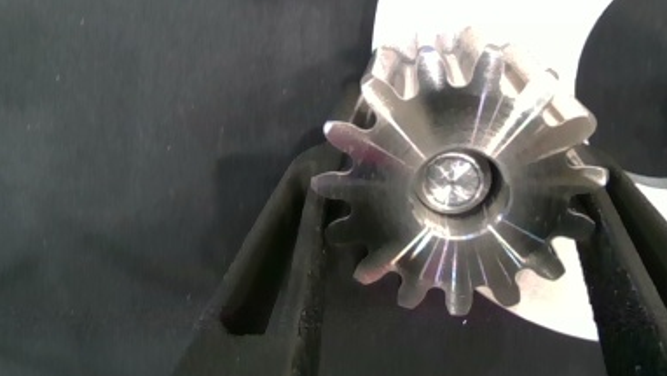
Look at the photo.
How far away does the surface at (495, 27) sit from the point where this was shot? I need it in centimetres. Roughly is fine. roughly 12 cm
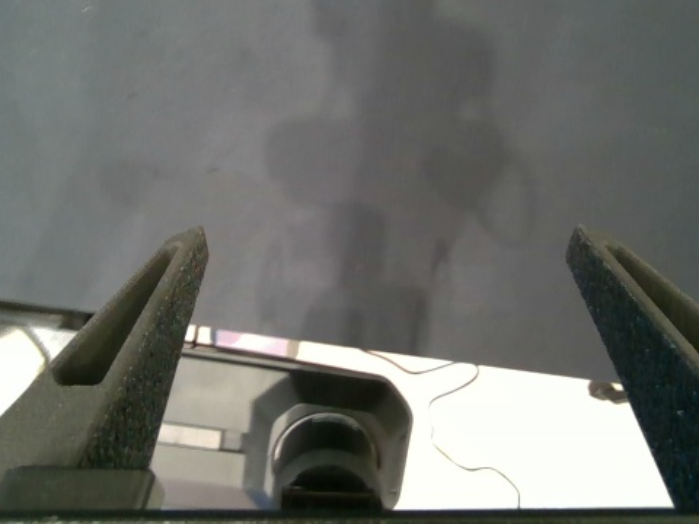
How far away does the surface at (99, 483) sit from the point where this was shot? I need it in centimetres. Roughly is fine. roughly 6 cm
